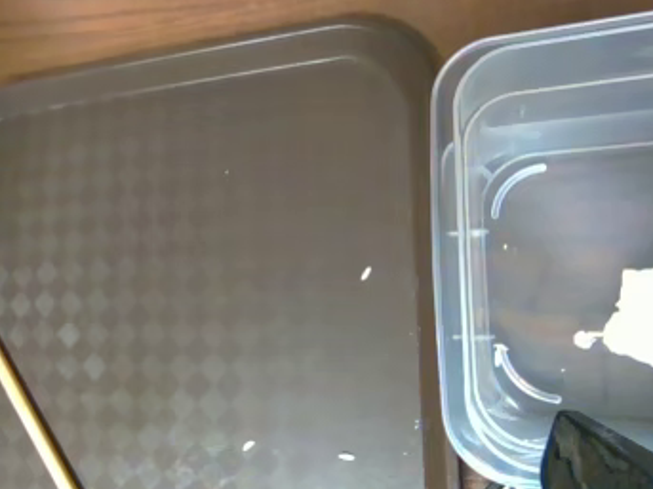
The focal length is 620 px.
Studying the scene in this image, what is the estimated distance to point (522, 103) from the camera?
0.234m

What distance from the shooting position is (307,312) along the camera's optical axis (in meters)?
0.301

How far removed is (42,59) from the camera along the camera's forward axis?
0.366m

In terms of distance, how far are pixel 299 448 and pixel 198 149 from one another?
0.530ft

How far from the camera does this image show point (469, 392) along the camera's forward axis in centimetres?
18.8

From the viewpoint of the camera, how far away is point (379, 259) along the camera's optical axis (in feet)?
0.973

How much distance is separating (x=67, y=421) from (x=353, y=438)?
156mm

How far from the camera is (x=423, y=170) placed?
0.977 feet

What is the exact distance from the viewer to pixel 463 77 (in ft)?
0.633

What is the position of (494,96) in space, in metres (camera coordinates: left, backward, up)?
(-0.053, -0.211, 0.048)

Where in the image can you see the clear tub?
(522, 278)

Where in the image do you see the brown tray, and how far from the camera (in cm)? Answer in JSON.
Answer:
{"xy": [197, 278], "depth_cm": 31.7}

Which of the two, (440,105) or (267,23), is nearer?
(440,105)

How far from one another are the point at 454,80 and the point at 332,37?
5.49 inches

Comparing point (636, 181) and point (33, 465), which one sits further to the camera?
point (33, 465)

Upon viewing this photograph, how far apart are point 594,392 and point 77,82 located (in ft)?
1.019

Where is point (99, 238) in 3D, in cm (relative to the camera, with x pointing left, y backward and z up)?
(12.8, -33.4, 0.3)

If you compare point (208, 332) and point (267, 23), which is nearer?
point (208, 332)

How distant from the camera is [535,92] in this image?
0.221 m
